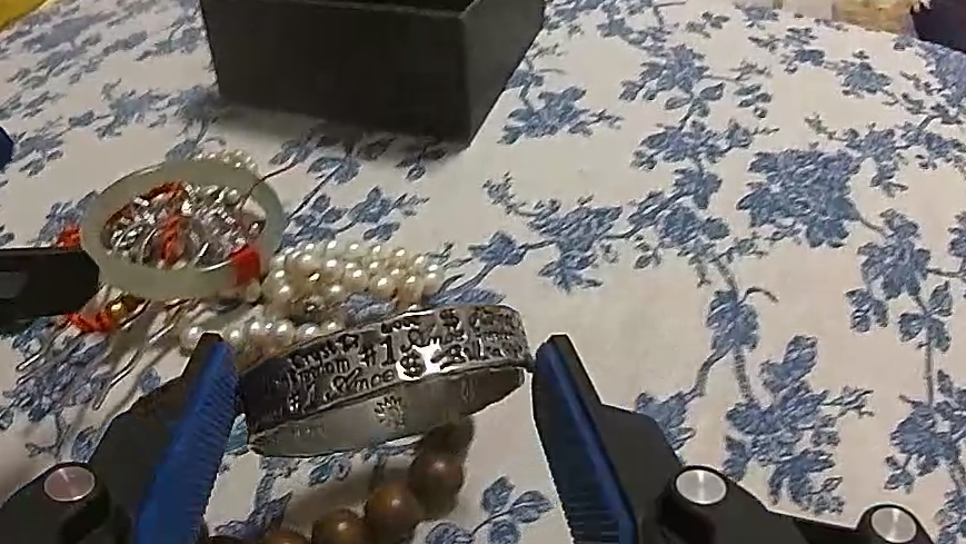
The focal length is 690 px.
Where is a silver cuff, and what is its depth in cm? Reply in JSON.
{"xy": [384, 378], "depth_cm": 11.2}
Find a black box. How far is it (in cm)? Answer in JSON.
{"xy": [378, 33], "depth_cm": 26.4}
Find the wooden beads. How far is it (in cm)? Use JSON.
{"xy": [356, 528], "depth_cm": 14.4}
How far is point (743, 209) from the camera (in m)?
0.230
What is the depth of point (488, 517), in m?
0.152
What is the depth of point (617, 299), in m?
0.204
